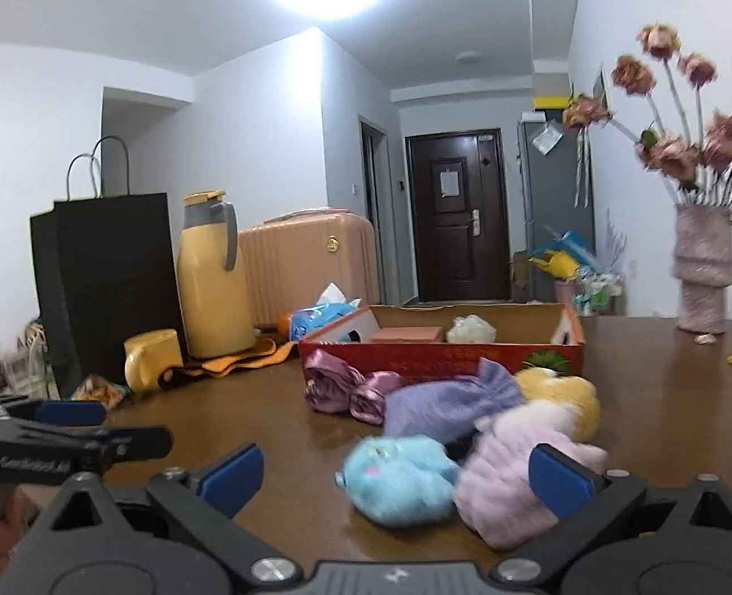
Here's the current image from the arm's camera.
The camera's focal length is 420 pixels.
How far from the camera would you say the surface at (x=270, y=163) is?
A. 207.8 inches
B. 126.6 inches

B. 126.6 inches

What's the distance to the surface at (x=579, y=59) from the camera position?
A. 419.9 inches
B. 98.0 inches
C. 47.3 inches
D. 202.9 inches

B. 98.0 inches

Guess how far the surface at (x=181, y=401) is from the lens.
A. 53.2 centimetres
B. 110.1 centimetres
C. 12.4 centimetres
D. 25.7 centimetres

A. 53.2 centimetres

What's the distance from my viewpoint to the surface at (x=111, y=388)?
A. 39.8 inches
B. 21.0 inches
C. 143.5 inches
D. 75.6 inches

B. 21.0 inches

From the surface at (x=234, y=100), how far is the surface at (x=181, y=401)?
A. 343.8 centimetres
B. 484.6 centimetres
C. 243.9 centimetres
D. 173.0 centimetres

A. 343.8 centimetres

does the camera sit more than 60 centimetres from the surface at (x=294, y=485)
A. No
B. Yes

A. No

